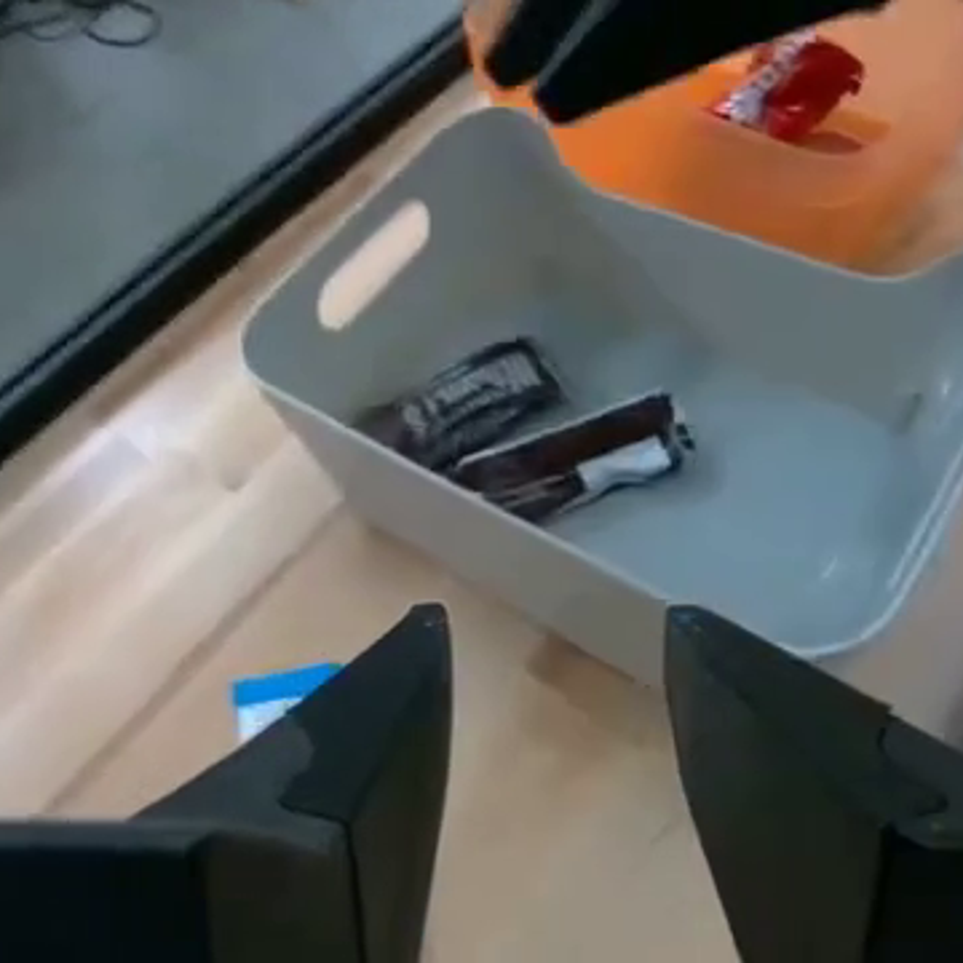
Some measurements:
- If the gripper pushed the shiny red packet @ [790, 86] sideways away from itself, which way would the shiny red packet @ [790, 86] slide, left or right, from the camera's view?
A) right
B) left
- A)
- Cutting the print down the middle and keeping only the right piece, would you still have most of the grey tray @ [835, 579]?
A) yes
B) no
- A)
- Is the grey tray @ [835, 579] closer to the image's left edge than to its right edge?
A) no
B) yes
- A)
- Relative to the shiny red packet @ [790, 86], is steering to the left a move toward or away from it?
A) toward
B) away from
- B)
